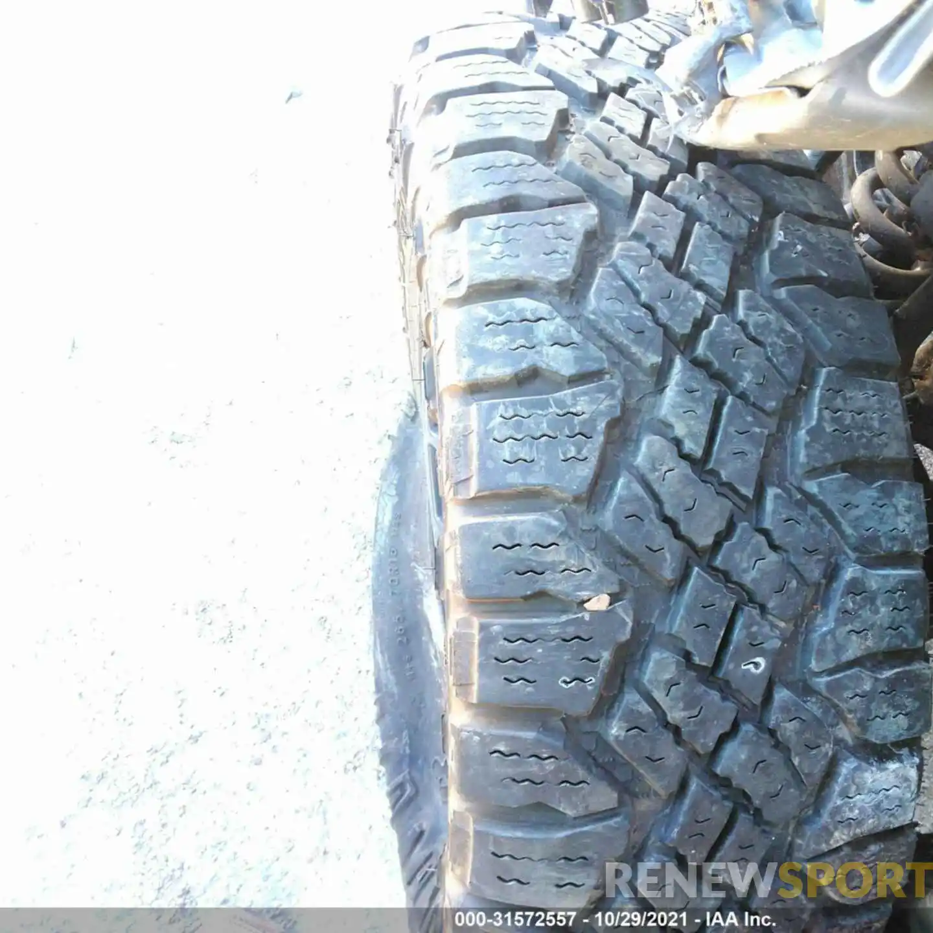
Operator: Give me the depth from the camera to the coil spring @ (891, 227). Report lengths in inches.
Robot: Close to 49.3 inches.
